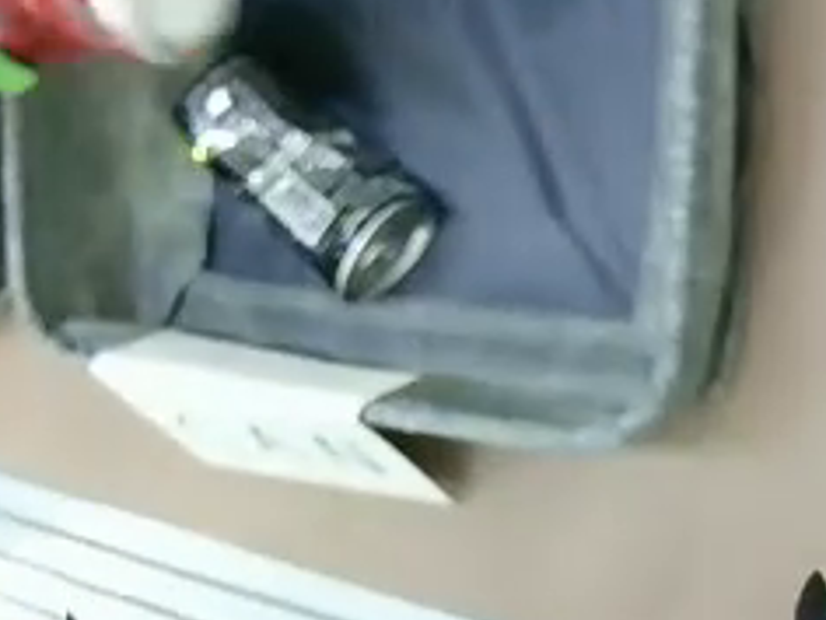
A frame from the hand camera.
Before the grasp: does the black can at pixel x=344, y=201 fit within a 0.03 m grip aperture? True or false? False
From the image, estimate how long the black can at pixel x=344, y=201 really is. 0.119 m
